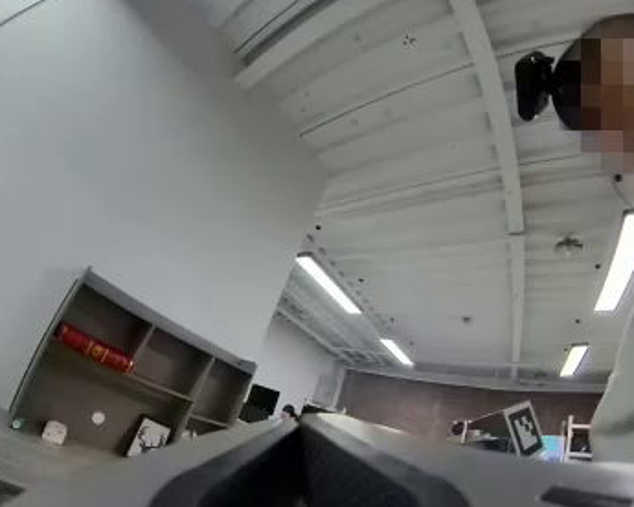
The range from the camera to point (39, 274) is 68 cm.
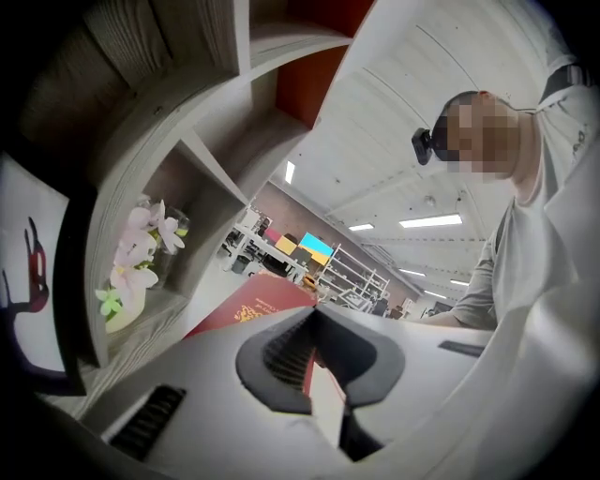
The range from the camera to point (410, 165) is 153 cm.
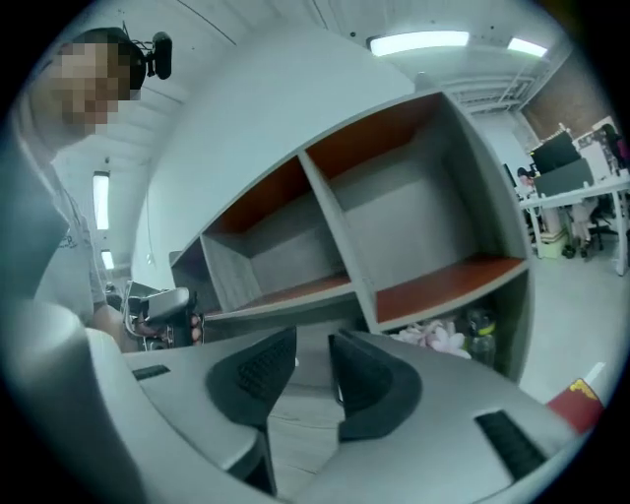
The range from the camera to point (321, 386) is 39 cm.
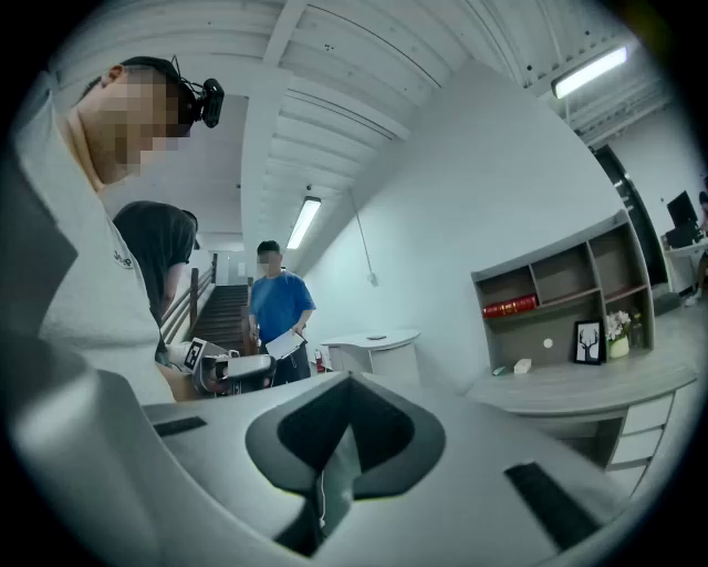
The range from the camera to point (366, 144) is 140 cm.
